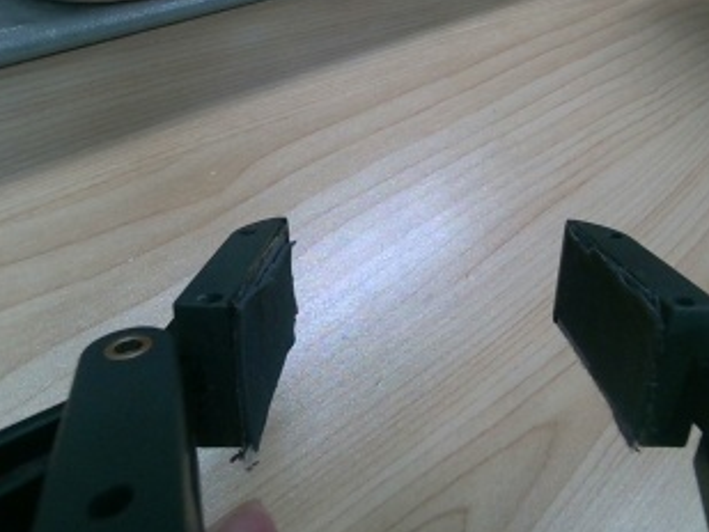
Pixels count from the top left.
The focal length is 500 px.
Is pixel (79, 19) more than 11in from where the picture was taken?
no

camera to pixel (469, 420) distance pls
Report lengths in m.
approximately 0.146m

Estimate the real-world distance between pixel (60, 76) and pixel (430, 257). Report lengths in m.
approximately 0.140m

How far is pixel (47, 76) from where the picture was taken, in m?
approximately 0.175m

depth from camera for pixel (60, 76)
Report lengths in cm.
approximately 17.6cm

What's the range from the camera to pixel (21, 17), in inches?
approximately 7.0in

